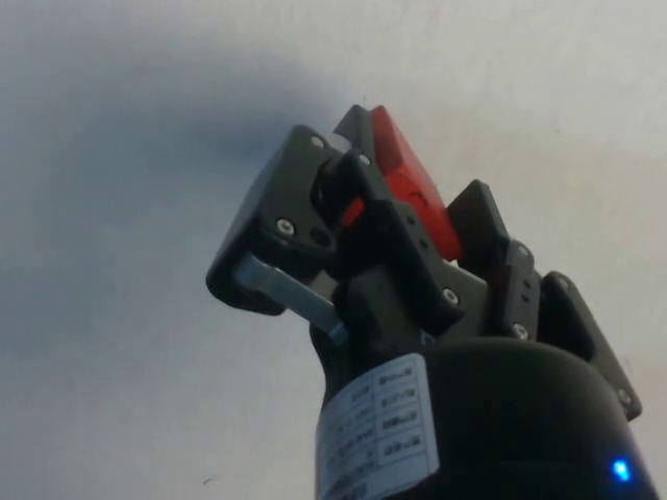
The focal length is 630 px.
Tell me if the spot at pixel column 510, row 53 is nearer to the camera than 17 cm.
no
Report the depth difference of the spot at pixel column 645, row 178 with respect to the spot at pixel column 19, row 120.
7.5 cm
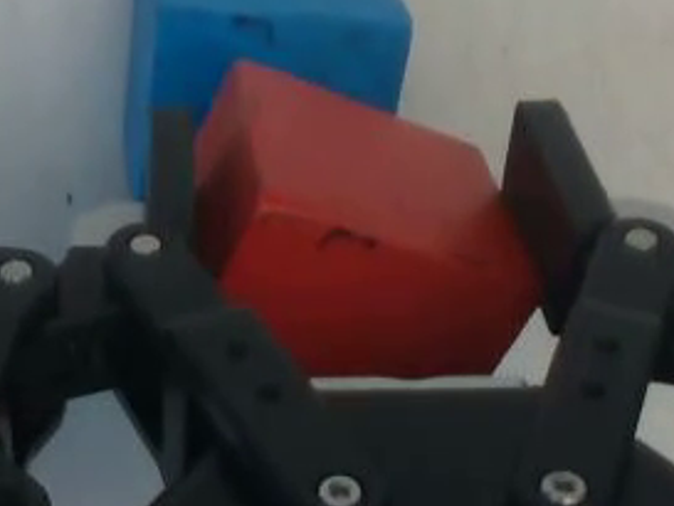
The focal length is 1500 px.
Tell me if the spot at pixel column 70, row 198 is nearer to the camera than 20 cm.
no
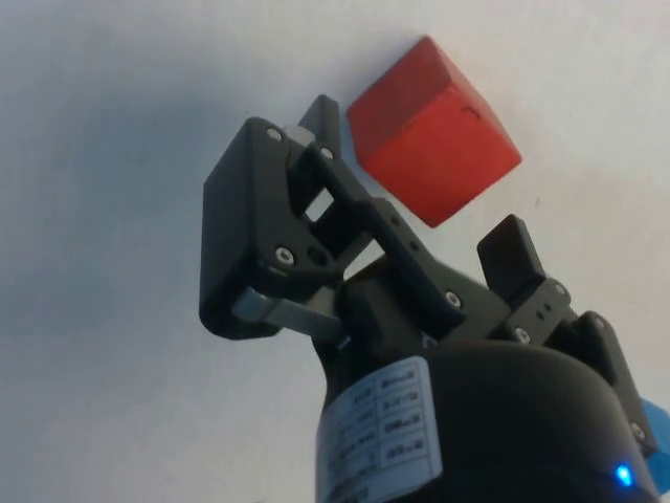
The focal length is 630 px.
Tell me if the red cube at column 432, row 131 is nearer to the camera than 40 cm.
yes
